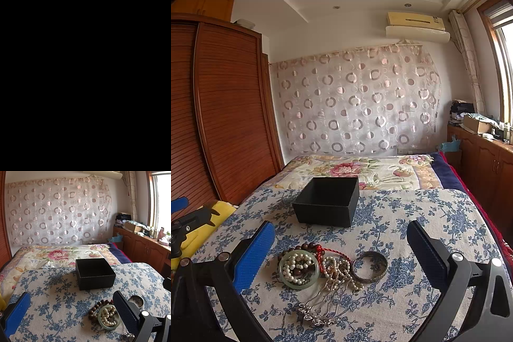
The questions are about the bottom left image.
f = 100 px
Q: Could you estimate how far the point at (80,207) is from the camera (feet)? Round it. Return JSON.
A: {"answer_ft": 7}
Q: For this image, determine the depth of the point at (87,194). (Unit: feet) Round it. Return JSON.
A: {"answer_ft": 6}
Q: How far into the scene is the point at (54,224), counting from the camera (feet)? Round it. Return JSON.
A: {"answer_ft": 7}
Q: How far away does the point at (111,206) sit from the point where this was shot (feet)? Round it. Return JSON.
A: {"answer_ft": 7}
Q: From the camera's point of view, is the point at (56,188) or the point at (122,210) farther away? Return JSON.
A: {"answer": "point at (122,210)"}
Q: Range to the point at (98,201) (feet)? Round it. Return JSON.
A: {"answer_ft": 7}
